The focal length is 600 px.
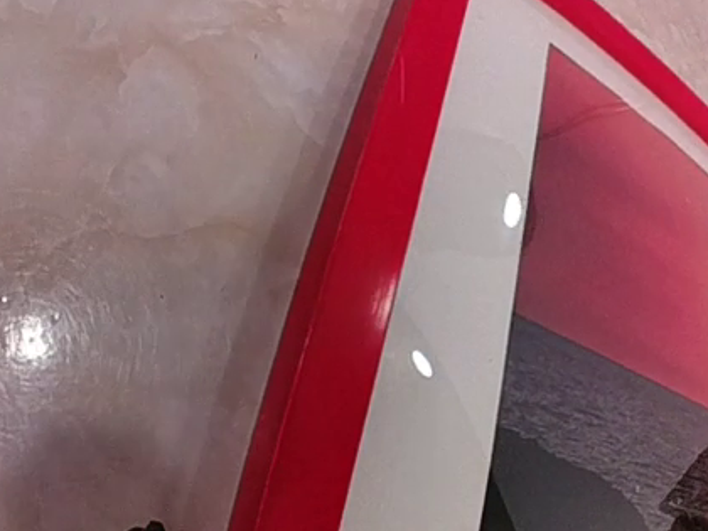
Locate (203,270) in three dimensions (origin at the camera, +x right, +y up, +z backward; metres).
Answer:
(-0.039, -0.001, -0.151)

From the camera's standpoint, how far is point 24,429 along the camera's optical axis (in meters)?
0.12

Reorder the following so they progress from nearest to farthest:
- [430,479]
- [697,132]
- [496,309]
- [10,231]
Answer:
1. [10,231]
2. [430,479]
3. [496,309]
4. [697,132]

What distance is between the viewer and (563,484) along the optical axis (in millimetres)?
182

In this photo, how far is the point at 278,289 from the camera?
0.523ft

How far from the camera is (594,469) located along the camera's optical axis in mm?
190

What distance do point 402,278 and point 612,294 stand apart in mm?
97

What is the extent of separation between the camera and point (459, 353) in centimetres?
17.4

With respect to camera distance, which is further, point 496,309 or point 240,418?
point 496,309

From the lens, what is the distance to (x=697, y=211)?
263mm

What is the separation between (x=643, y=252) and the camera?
231 mm

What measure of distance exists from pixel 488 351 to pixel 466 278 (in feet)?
0.08

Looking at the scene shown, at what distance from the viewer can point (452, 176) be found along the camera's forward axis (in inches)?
7.46

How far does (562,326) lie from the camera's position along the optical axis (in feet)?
0.65

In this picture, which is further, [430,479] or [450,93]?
[450,93]

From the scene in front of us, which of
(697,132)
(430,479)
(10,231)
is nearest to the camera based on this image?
(10,231)

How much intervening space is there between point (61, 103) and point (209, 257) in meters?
0.06

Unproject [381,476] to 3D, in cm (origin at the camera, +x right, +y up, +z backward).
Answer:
(0.7, -5.6, -15.2)

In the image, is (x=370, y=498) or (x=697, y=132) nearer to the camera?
(x=370, y=498)

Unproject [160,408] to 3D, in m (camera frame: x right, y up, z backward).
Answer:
(-0.047, -0.034, -0.137)

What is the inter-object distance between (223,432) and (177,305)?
3.3 cm

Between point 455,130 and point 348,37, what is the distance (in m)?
0.05

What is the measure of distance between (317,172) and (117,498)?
4.14 inches
